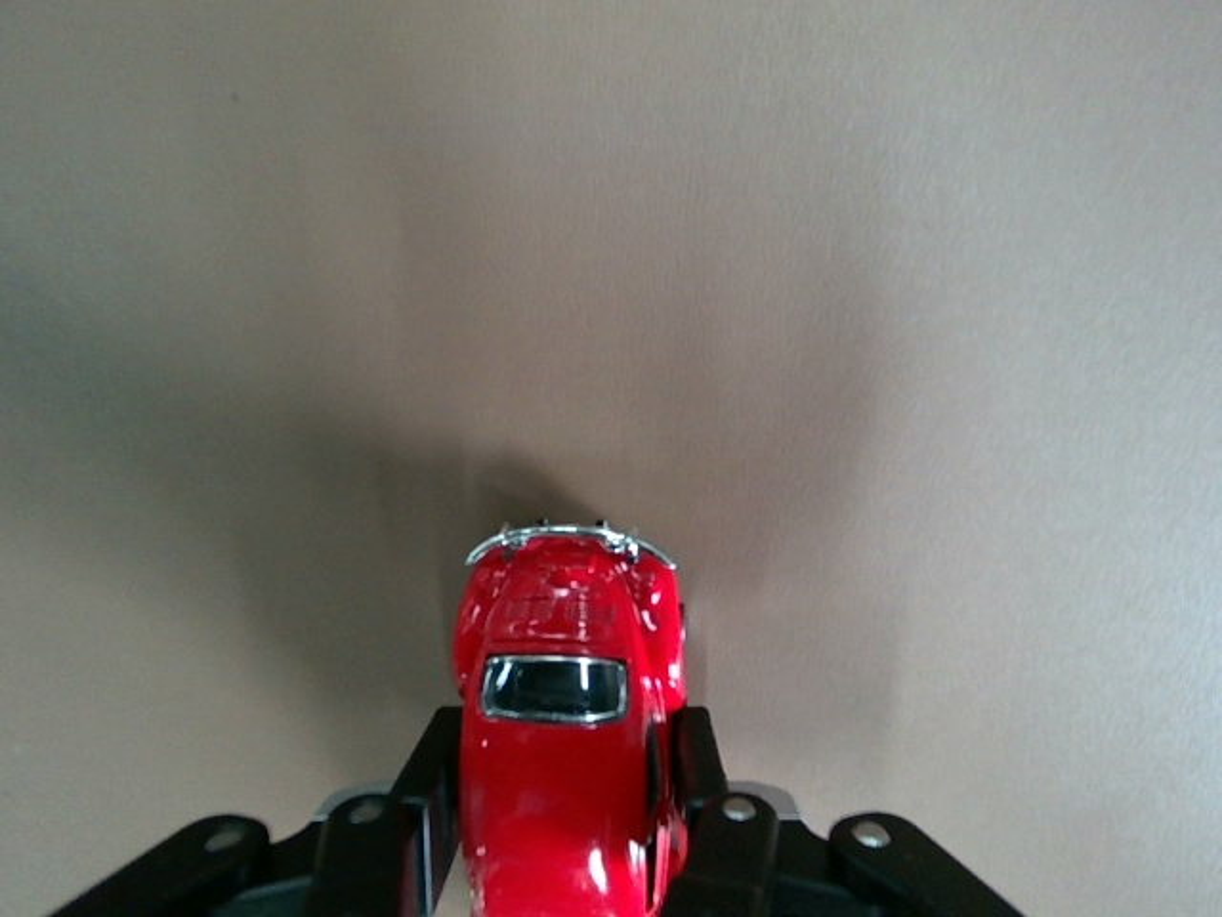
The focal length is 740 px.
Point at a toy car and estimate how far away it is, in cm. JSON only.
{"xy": [569, 682], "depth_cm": 12.6}
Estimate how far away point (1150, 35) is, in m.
0.12
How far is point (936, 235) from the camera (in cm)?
12.8
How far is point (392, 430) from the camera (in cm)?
15.5
